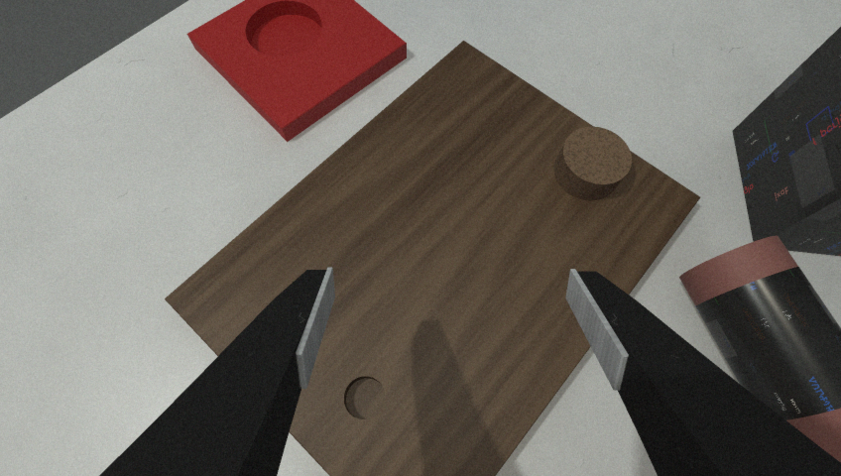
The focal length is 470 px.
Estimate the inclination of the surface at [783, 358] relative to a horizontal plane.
approximately 43°
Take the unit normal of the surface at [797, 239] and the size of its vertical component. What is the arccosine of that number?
approximately 90°
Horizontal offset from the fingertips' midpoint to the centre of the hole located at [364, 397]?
approximately 1.7 inches
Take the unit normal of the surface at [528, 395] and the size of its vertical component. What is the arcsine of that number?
approximately 90°
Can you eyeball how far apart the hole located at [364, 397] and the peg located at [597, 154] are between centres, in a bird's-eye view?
approximately 6.2 inches
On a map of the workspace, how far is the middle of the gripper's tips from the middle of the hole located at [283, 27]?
approximately 8.0 inches
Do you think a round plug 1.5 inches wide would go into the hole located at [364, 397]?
nope
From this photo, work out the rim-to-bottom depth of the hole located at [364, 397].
approximately 0.3 inches
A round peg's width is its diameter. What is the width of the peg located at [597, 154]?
approximately 1.3 inches
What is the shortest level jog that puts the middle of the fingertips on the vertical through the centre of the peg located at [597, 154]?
approximately 4.5 inches
